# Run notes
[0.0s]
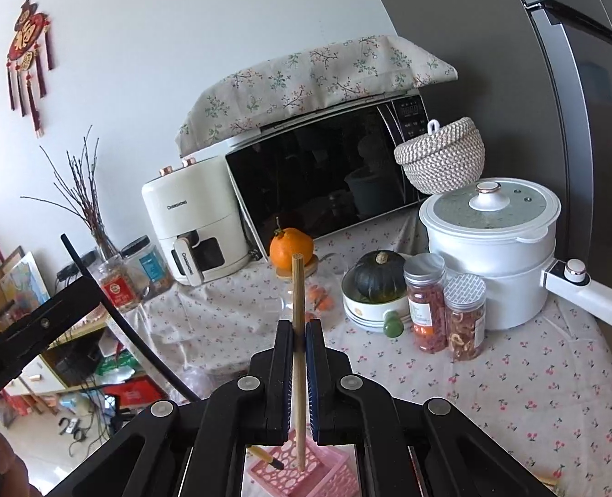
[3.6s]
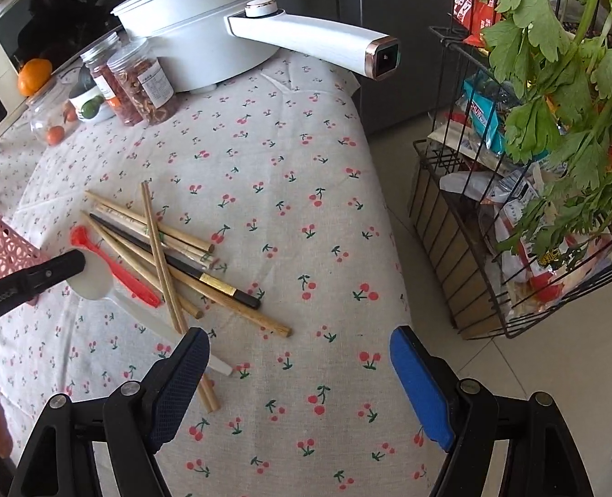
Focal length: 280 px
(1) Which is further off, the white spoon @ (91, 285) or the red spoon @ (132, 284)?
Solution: red spoon
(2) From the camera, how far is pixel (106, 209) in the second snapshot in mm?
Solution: 261
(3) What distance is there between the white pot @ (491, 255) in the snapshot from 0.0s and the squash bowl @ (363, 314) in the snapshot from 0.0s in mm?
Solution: 226
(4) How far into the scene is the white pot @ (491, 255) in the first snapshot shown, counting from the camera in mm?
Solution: 299
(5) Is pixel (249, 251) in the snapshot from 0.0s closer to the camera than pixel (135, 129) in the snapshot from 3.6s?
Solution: no
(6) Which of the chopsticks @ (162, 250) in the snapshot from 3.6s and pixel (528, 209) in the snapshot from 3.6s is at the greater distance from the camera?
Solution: chopsticks @ (162, 250) in the snapshot from 3.6s
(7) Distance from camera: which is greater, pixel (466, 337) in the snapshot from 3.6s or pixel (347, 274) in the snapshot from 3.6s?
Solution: pixel (466, 337) in the snapshot from 3.6s
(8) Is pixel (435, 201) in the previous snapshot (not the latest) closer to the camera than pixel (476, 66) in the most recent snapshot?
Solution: no
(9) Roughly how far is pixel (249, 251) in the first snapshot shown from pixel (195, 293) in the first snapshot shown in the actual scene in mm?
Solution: 177
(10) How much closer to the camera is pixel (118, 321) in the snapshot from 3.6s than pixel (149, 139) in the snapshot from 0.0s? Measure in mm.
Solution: 574
